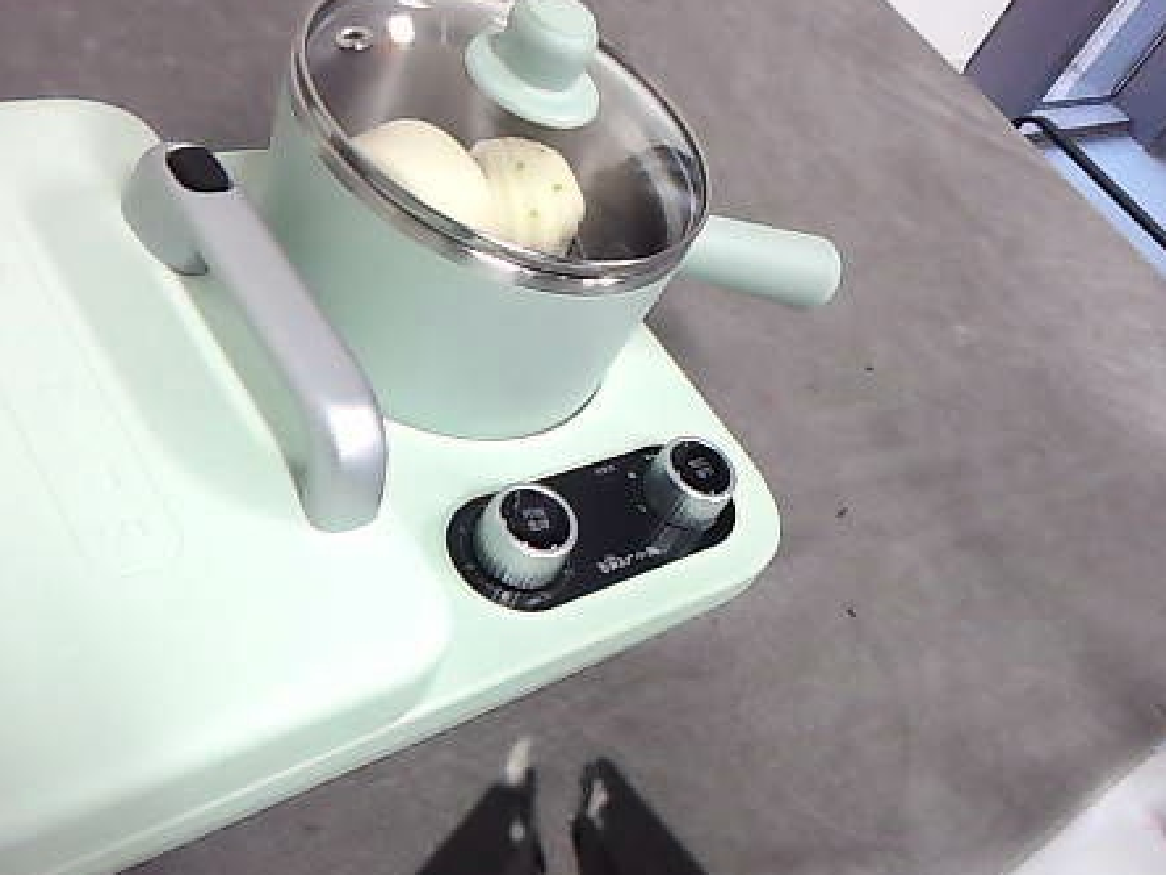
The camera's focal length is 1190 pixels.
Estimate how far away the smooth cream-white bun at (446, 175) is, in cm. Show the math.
Physical size ~ 4.9 cm
Edges: (379, 125), (492, 210)
Size in pixels = sqrt((492 - 379)**2 + (210 - 125)**2) = 141 px
Distance = focal length * physical size / size in pixels = 1190 * 4.9 / 141 = 41.4 cm
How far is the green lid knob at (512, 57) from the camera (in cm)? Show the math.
Physical size ~ 4.2 cm
Edges: (466, 57), (589, 57)
Size in pixels = 589 - 466 = 123 px
Distance = focal length * physical size / size in pixels = 1190 * 4.2 / 123 = 40.6 cm
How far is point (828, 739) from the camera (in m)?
0.506
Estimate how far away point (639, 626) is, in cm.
42.9
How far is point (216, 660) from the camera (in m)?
0.319
